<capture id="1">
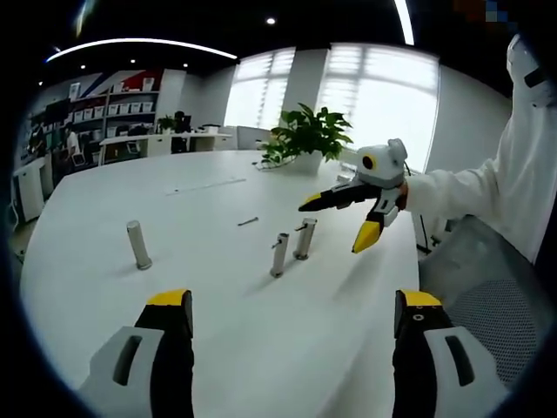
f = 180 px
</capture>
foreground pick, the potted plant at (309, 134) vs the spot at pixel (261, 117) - The potted plant at (309, 134).
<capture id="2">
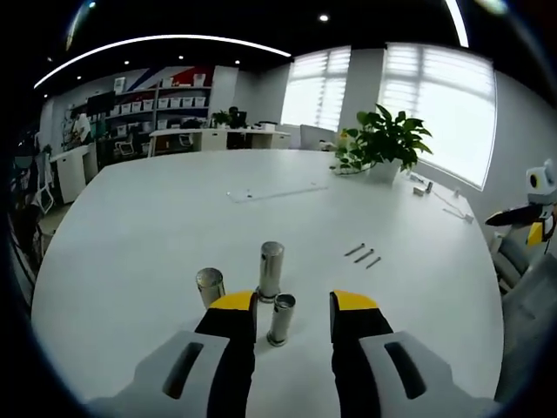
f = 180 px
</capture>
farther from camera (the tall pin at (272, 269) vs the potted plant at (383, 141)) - The potted plant.
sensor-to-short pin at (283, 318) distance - 11.1 centimeters.
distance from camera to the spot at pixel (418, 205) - 56.4 centimeters.
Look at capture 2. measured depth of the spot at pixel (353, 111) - 256.3 centimeters.
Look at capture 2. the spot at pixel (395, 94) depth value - 193.4 centimeters.
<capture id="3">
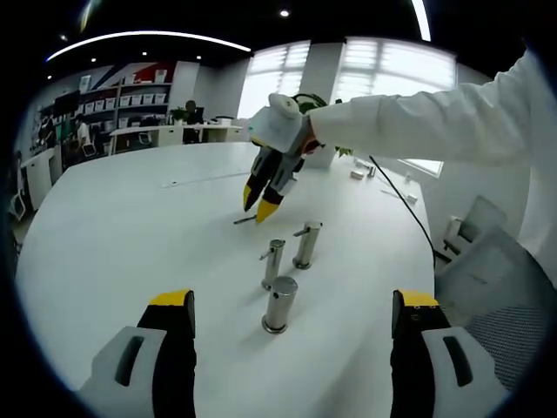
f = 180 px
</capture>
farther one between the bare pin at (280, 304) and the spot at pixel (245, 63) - The spot at pixel (245, 63).
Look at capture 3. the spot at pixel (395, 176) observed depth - 138.3 centimeters.
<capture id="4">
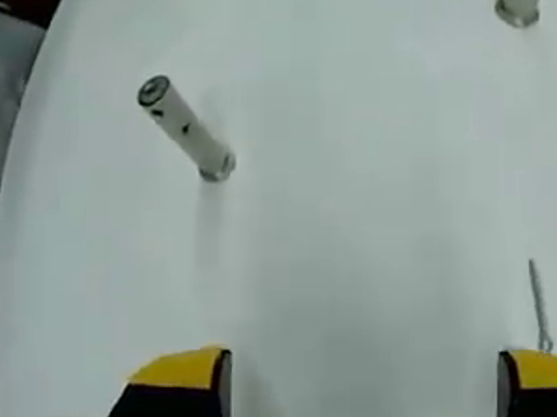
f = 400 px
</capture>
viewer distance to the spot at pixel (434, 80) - 17.3 centimeters.
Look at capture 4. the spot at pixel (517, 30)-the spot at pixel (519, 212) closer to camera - The spot at pixel (519, 212).
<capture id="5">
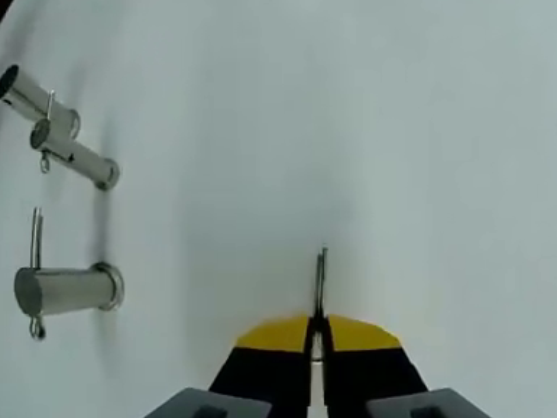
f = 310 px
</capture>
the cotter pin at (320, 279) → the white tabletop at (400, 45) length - 15.8 centimeters.
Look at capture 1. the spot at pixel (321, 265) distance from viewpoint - 28.0 centimeters.
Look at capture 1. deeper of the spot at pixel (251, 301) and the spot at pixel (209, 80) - The spot at pixel (209, 80).
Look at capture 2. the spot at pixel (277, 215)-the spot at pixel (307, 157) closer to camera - The spot at pixel (277, 215).
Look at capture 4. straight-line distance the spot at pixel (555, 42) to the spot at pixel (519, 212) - 10.7 centimeters.
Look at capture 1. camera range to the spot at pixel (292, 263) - 27.4 centimeters.
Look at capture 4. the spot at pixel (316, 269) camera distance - 16.0 centimeters.
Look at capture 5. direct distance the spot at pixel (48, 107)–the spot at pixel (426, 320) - 21.4 centimeters.
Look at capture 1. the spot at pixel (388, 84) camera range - 182.7 centimeters.
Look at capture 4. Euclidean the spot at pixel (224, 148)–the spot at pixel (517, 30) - 16.8 centimeters.
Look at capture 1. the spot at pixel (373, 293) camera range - 23.4 centimeters.
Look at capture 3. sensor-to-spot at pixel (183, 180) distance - 42.3 centimeters.
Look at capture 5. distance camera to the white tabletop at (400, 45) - 17.2 centimeters.
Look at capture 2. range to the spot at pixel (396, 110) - 200.6 centimeters.
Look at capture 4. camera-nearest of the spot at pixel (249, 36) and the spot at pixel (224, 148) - The spot at pixel (224, 148).
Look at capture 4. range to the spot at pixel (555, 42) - 16.2 centimeters.
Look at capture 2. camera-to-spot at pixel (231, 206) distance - 34.1 centimeters.
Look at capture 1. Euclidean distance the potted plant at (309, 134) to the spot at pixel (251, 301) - 81.3 centimeters.
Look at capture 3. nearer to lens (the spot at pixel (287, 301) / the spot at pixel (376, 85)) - The spot at pixel (287, 301).
